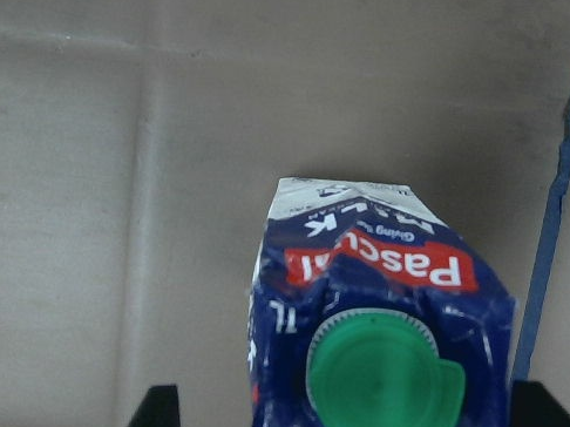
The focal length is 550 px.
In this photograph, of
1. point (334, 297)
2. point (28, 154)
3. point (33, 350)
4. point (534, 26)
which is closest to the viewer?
point (334, 297)

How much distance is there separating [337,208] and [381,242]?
0.039 meters

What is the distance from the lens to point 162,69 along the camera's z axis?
0.304 metres

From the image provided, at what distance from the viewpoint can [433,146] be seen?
30.7cm

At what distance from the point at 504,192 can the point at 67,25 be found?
10.36 inches

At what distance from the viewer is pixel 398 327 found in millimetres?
126

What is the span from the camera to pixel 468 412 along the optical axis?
128 millimetres

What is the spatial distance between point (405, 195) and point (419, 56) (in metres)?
0.082

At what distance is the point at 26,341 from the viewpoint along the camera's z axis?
0.335 m

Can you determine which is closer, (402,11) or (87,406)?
(402,11)

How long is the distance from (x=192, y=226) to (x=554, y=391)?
0.241 meters

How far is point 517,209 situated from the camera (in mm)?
312

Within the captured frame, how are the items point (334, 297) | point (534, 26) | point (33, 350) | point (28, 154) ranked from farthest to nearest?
point (33, 350) > point (28, 154) > point (534, 26) > point (334, 297)

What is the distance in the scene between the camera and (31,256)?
1.069 feet

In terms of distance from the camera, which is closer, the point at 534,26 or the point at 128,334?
the point at 534,26

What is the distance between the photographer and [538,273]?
319 millimetres

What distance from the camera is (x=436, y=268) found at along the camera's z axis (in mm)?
147

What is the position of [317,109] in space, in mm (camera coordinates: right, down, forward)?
(18, -59, 306)

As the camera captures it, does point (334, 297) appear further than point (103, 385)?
No

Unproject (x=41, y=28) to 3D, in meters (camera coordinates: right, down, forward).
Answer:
(-0.134, -0.102, 0.302)

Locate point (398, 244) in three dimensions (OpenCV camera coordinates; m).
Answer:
(0.032, 0.009, 0.154)

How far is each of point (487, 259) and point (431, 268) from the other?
0.190m
